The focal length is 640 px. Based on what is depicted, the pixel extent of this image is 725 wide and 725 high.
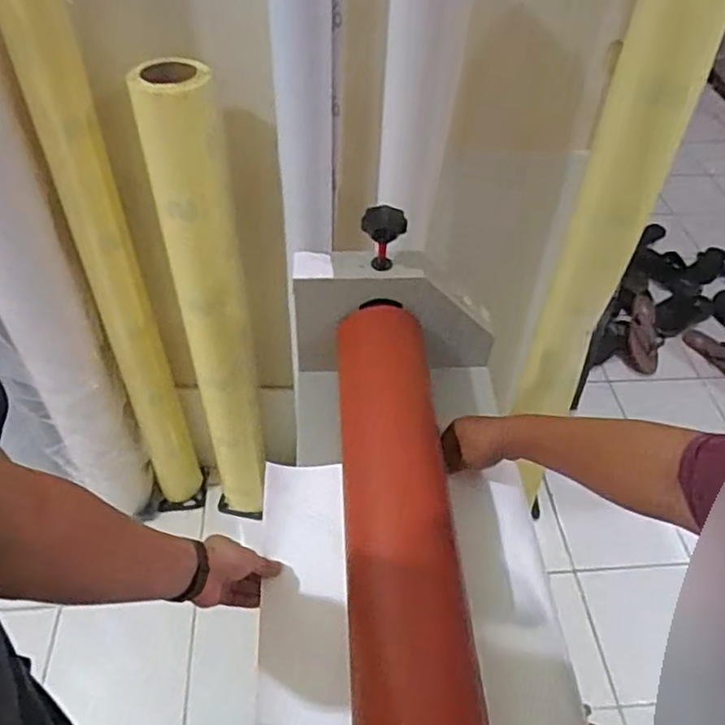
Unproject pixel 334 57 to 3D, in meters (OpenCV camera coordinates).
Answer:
(-0.041, -0.447, 0.935)

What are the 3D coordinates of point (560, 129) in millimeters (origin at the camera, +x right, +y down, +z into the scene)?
(424, -498, 1368)

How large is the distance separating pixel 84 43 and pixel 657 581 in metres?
1.634

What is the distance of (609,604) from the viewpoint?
1572 mm

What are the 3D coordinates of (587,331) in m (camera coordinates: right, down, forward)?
(0.450, -0.063, 1.279)

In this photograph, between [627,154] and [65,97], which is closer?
[65,97]

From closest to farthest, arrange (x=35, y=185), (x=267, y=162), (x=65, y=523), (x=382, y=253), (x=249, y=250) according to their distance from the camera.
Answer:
(x=65, y=523) → (x=382, y=253) → (x=35, y=185) → (x=267, y=162) → (x=249, y=250)

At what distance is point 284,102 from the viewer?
1.021 metres

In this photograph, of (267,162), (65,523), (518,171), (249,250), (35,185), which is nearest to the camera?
(65,523)

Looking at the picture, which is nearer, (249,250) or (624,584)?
(249,250)

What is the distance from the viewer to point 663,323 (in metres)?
2.389

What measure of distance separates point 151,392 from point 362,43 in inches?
32.00

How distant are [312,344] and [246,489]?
2.462 ft

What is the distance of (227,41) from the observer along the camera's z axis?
3.324 ft

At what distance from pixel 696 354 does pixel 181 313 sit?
5.629ft

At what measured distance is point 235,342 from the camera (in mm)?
1216

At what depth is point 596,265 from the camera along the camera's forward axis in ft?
4.049

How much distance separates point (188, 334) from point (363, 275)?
1.571 ft

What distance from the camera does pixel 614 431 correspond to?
0.662 meters

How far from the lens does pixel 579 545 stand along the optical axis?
1651mm

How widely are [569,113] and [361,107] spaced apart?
20.64 inches

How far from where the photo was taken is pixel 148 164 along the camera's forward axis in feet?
3.216

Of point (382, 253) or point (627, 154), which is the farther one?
point (627, 154)
